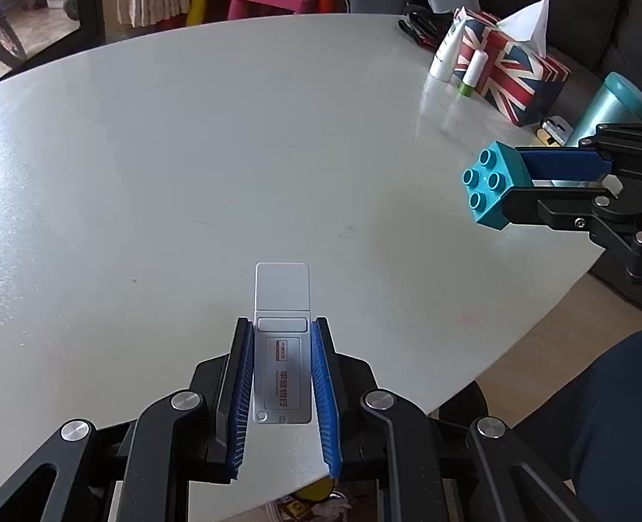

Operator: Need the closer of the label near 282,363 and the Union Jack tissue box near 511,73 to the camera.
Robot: the label
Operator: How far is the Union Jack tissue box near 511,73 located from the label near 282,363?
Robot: 46.8 cm
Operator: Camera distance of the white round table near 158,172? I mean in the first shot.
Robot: 26.6 cm
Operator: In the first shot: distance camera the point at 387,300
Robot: 24.4 cm
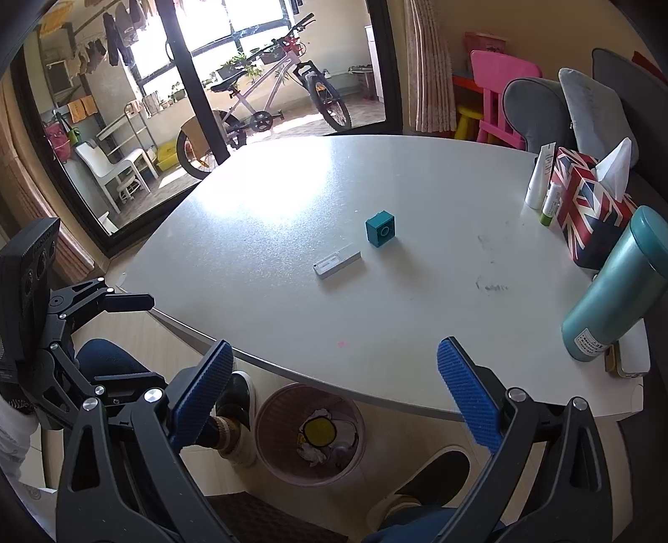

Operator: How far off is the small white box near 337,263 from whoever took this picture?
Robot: 29.9 cm
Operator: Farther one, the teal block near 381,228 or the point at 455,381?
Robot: the teal block near 381,228
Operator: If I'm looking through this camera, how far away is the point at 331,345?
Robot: 24.6 cm
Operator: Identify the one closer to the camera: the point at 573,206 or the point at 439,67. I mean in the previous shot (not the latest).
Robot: the point at 573,206
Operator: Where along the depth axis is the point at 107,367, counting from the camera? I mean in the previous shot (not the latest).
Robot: 18.3 cm
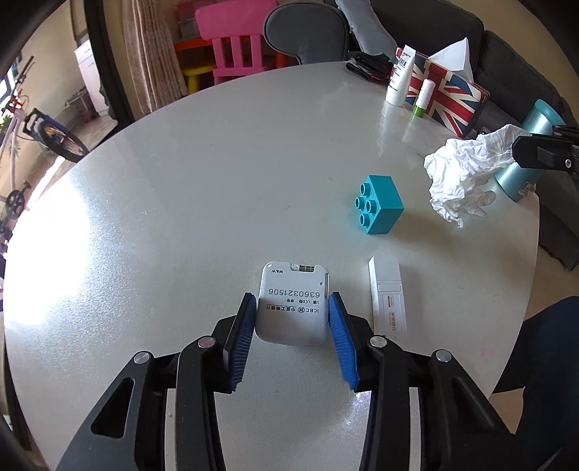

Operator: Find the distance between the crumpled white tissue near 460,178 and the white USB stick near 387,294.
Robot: 8.3 cm
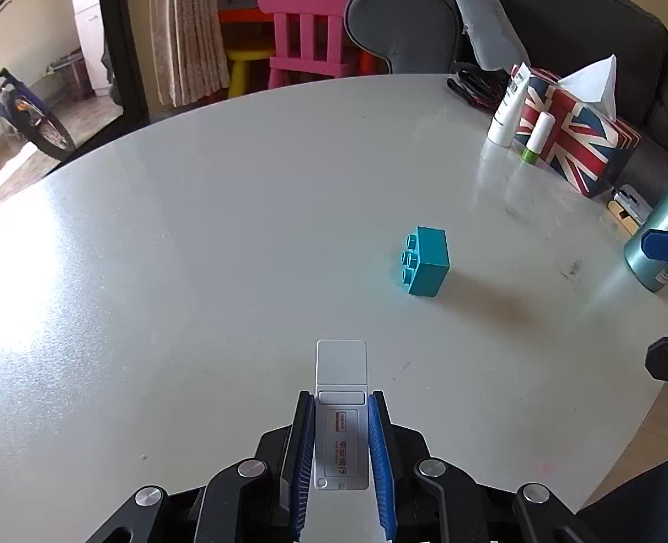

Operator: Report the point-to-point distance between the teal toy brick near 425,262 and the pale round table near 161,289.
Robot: 17.2 cm
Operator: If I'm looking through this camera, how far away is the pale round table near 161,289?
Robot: 21.0 cm
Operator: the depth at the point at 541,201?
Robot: 29.8 cm
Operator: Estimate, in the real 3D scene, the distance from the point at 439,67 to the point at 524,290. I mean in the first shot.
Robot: 32.3 cm
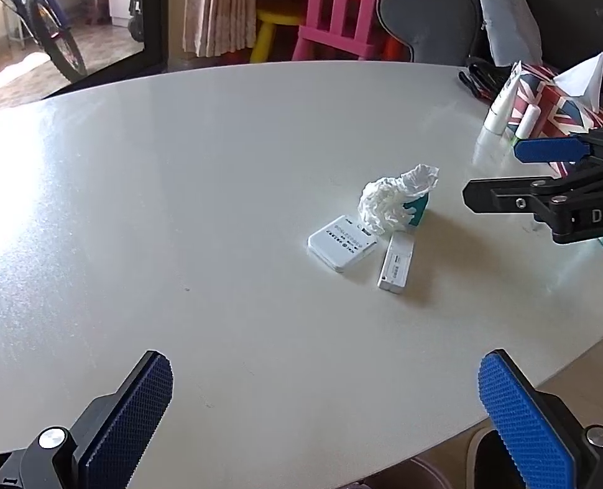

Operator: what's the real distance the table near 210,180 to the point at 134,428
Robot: 28.4 cm
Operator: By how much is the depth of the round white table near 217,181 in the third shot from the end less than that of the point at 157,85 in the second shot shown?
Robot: 164.1 cm
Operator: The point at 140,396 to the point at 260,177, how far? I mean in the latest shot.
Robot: 28.2 cm
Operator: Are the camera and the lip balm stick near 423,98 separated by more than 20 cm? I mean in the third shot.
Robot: yes
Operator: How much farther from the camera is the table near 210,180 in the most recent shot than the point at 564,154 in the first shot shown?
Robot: 19.1 cm
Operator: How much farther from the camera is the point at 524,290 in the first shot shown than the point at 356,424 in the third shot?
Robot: 17.6 cm
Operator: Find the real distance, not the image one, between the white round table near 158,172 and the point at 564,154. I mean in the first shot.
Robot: 28.3 cm
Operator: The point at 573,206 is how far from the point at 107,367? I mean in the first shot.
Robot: 25.5 cm
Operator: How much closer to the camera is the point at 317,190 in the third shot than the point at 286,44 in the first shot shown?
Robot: 23.9 cm
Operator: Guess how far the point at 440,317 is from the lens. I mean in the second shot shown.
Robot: 23.9 cm
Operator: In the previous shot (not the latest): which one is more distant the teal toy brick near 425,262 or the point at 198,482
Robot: the teal toy brick near 425,262
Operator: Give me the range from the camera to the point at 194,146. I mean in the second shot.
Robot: 137.3 cm
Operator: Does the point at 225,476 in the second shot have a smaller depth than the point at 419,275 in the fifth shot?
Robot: no
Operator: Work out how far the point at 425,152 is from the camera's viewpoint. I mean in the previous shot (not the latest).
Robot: 32.6 cm
